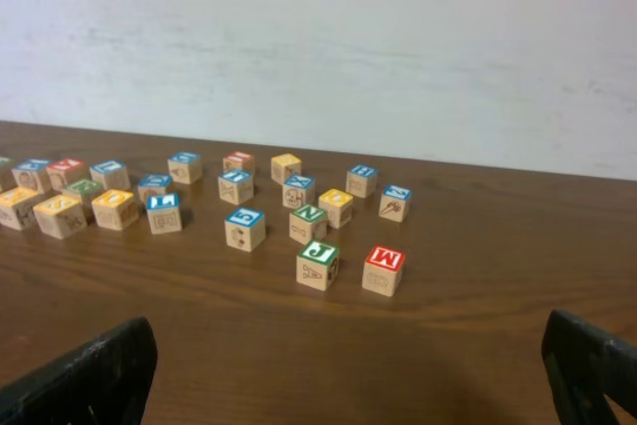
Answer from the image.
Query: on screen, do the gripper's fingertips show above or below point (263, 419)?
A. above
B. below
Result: A. above
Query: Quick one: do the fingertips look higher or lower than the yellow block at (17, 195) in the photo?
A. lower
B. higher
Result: A. lower
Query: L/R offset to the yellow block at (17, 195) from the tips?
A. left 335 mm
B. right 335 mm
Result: A. left 335 mm
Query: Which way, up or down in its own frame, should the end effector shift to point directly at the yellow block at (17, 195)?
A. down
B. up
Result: A. down
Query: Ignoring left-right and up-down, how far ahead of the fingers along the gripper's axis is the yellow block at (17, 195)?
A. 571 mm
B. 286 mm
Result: B. 286 mm
